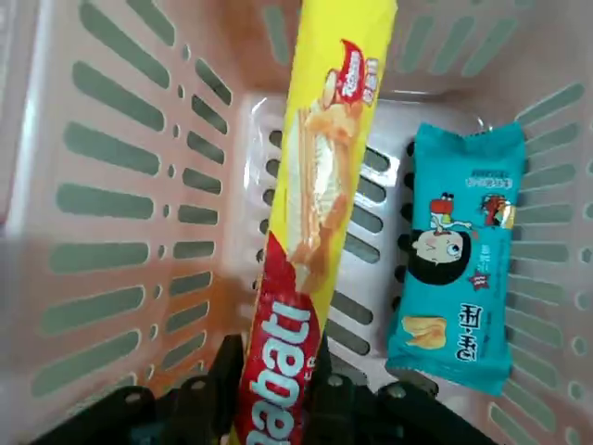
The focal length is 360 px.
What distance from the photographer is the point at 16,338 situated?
0.08 meters

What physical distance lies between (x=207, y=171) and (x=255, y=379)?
107 millimetres

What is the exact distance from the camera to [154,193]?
5.34 inches

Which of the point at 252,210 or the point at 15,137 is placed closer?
the point at 15,137

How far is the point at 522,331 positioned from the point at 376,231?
87mm

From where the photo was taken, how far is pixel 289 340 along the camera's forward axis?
108mm

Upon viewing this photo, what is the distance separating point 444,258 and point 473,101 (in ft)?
0.31

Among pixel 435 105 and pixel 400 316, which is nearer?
pixel 400 316

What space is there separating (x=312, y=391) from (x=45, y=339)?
0.07m

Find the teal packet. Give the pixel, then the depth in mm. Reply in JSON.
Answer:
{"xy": [460, 260], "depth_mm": 176}

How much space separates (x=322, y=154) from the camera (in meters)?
0.10

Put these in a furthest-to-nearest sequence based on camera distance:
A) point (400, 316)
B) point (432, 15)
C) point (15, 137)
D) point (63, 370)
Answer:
1. point (400, 316)
2. point (432, 15)
3. point (63, 370)
4. point (15, 137)

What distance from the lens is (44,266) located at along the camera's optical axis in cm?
8.9

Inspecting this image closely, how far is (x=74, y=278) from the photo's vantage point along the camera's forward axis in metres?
0.10

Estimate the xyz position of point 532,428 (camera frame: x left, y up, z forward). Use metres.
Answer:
(-0.101, -0.088, 0.154)

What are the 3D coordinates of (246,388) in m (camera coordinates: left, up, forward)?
(0.016, -0.052, 0.113)

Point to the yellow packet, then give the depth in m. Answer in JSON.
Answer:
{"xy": [319, 184], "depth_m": 0.100}

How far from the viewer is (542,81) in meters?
0.16

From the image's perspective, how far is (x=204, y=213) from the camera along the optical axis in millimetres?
182
